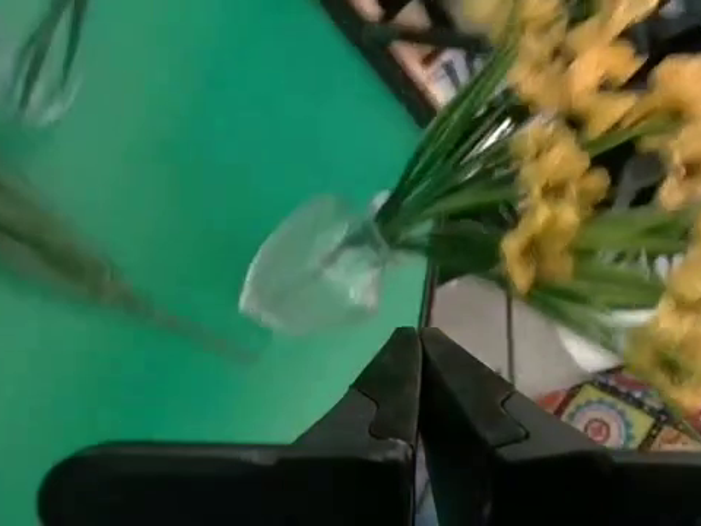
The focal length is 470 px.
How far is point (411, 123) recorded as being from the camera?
69.1 cm

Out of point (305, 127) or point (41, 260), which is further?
point (305, 127)

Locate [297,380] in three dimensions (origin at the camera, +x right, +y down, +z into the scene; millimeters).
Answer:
(-40, 89, 360)

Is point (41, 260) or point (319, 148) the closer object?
point (41, 260)

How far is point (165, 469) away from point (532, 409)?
5.1 cm

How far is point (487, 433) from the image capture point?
6.0cm

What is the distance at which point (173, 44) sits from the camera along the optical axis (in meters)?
0.389

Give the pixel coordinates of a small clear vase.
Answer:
(313, 275)

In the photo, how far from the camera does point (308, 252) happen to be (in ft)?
0.943

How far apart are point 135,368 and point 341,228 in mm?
145

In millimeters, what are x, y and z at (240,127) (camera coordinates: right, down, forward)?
(-95, -117, 412)

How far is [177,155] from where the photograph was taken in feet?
1.150

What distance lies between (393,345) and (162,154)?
11.87 inches

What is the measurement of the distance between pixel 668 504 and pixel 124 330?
0.288 m

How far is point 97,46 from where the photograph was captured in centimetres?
33.4

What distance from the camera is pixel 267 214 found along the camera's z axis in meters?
0.400

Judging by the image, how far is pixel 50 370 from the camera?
0.241 m

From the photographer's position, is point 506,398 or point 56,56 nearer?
point 506,398
